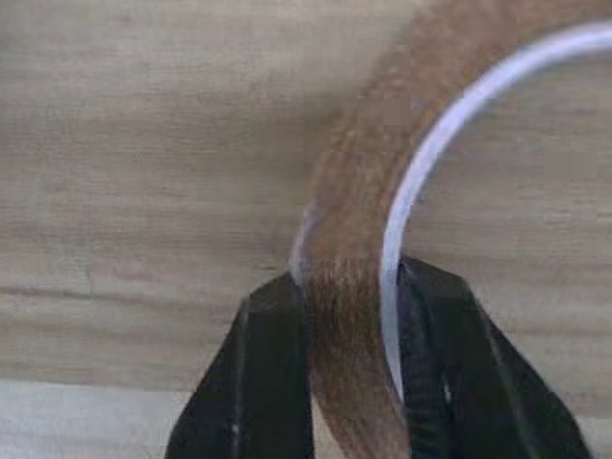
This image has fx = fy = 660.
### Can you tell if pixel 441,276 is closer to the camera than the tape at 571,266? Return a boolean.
True

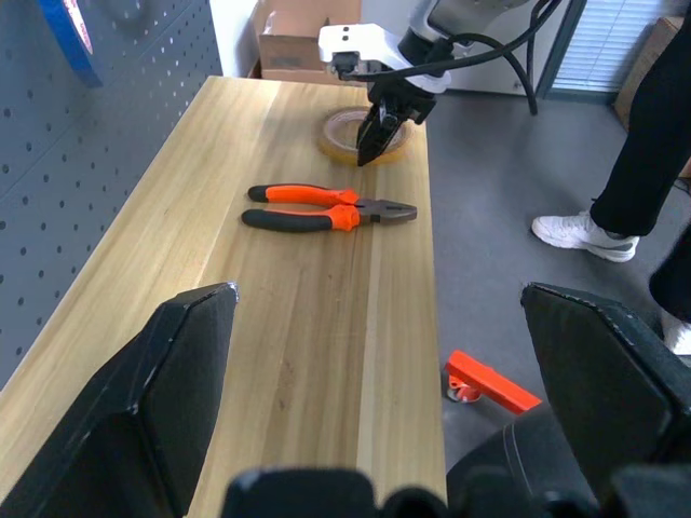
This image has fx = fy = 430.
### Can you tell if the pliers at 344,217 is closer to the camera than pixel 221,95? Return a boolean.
True

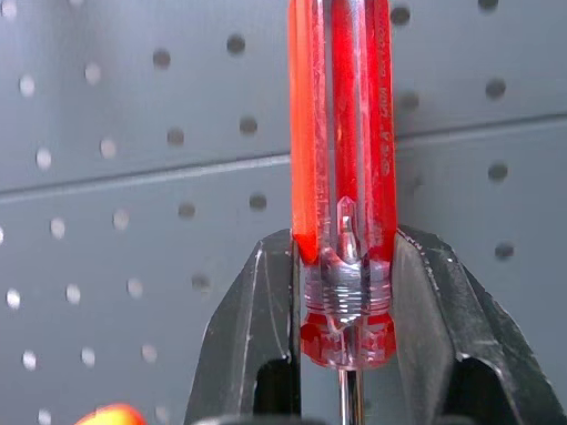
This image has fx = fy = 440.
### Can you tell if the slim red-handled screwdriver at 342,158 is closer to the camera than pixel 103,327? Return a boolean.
True

